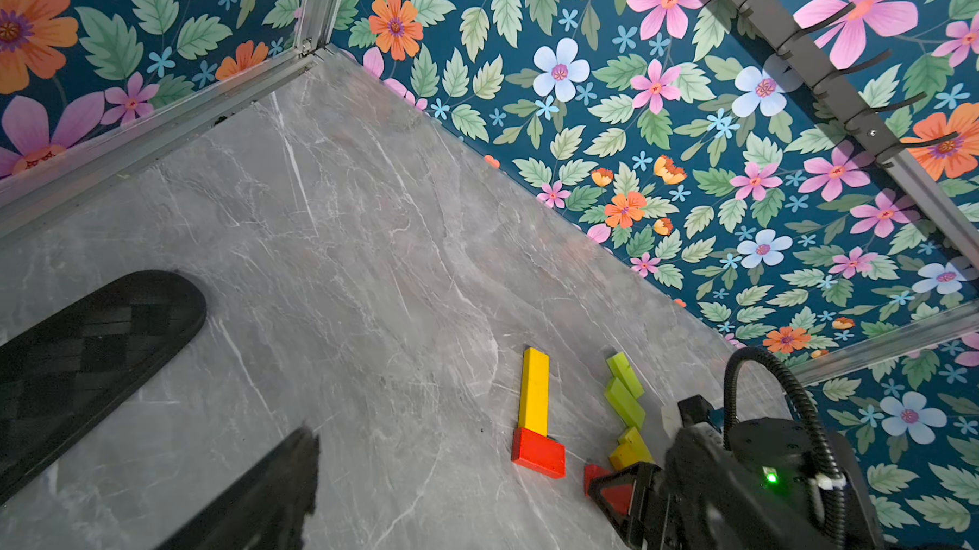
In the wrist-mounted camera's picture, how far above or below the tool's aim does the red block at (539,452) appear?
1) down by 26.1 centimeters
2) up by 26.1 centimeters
1
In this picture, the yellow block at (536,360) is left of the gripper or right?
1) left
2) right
2
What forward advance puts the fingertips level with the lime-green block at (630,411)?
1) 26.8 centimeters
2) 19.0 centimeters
1
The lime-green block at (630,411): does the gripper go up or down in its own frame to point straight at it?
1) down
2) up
1
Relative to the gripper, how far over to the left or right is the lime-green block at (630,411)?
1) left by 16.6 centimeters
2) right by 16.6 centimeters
2
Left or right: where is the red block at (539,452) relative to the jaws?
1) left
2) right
2
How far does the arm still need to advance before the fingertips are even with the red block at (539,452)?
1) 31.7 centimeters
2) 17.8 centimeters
2
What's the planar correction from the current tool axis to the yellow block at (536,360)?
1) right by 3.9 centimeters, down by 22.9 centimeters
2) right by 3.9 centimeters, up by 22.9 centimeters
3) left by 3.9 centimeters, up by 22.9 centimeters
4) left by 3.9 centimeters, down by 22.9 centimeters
1
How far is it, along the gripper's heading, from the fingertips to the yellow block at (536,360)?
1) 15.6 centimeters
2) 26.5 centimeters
2
